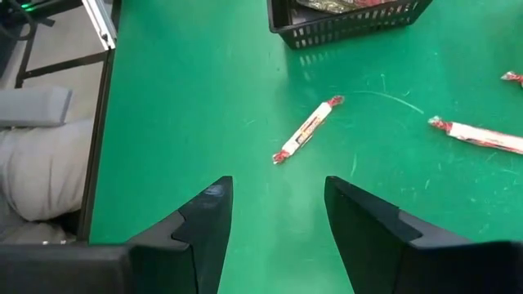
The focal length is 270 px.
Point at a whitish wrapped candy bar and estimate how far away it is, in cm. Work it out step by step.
Location: (306, 130)
Opposite edges: (276, 163), (338, 96)
Apparent size = sqrt((338 - 276)^2 + (163 - 96)^2) = 91 px
Real size ≈ 9.4 cm
Distance from the camera = focal length * real size / apparent size = 270 * 9.4 / 91 = 27.9 cm
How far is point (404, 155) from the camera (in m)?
0.243
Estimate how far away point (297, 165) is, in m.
0.269
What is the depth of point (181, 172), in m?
0.306
